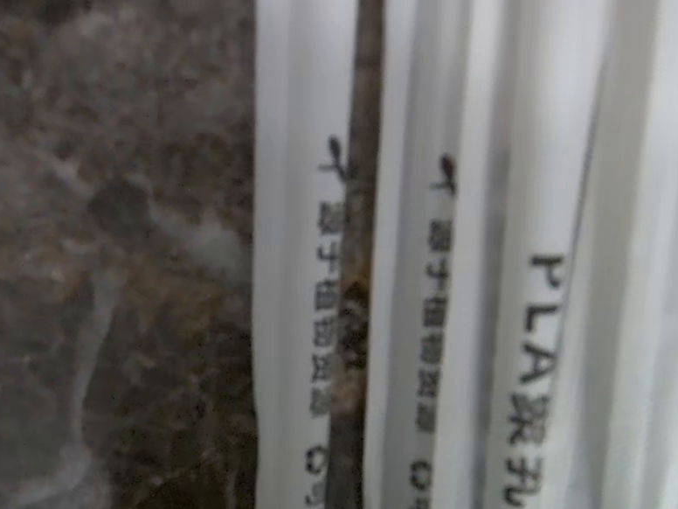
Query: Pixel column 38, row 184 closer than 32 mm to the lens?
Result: No.
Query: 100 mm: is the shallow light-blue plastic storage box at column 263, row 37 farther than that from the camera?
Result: No shallow light-blue plastic storage box in this image.
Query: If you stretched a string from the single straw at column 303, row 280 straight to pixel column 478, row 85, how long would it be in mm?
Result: 30 mm.
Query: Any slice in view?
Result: No.
